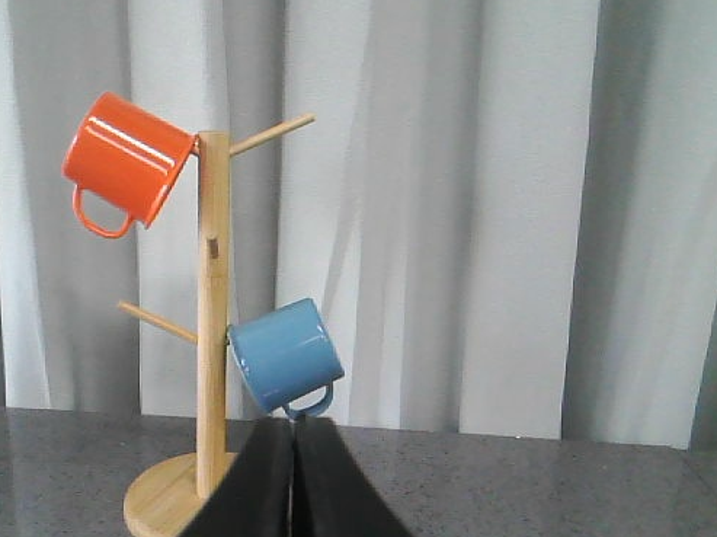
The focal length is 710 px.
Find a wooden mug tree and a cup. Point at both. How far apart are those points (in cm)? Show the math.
Wooden mug tree: pixel (169, 494), depth: about 56.5 cm
Cup: pixel (127, 156), depth: about 45.7 cm
Difference across the image: about 24.5 cm
Depth difference = 56.5 - 45.7 = 10.8 cm
Distance = sqrt(difference across the image^2 + depth difference^2) = sqrt(24.5^2 + 10.8^2) = 26.8 cm
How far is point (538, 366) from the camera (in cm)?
67.0
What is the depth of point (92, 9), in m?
0.63
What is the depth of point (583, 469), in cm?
64.4
